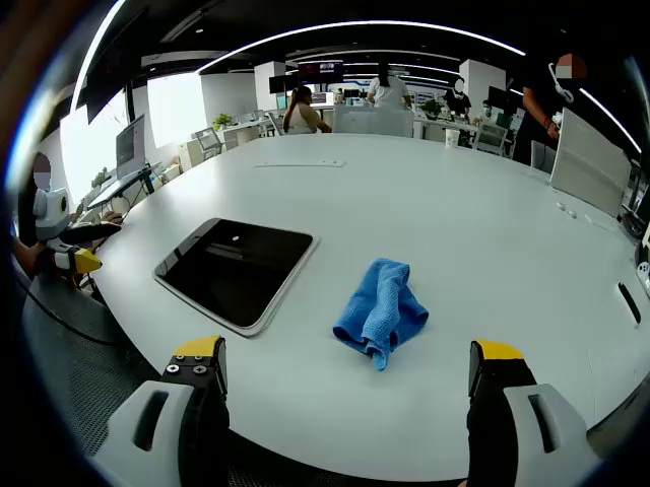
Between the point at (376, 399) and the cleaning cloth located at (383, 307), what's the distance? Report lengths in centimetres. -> 7.5 cm.
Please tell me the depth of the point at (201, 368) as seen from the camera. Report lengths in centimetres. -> 6.6 cm.
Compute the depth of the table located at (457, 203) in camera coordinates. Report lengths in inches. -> 14.9 in.
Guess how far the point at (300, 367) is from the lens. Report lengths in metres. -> 0.157 m.
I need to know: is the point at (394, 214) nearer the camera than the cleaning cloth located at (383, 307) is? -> No.
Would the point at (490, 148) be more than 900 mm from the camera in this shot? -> Yes.
